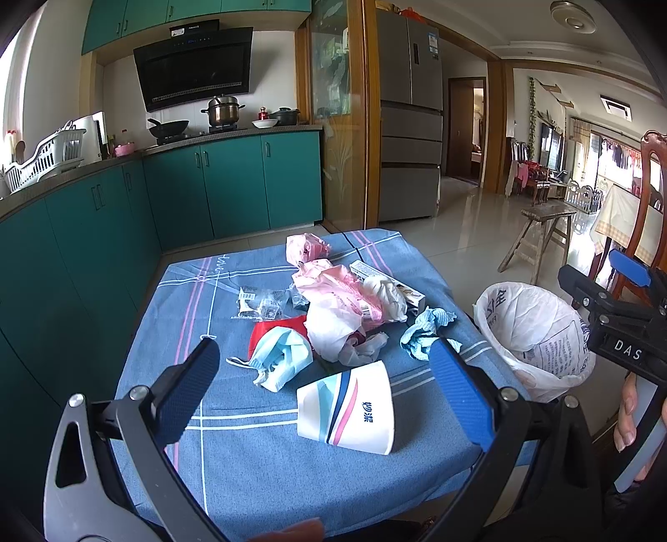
Prompt: Find the distance between the tipped white paper cup and the camera. Tell me briefly.
Response: Roughly 20.5 cm from the viewpoint.

Prompt: depth from camera for the point at 249,215
Tell me briefly.
Response: Depth: 180.1 cm.

Prompt: Given the point at 304,466 and the crumpled teal cloth at 425,329, return the one closer to the camera. Tell me briefly.
Response: The point at 304,466, I think.

Prompt: Can you see the blue cloth? Reply YES or NO.
Response: YES

Prompt: Camera-to-point at 517,210 range? Tell me briefly.
Response: Somewhere near 265.8 cm.

Prompt: Is there a long carton in this image? Reply YES or NO.
Response: YES

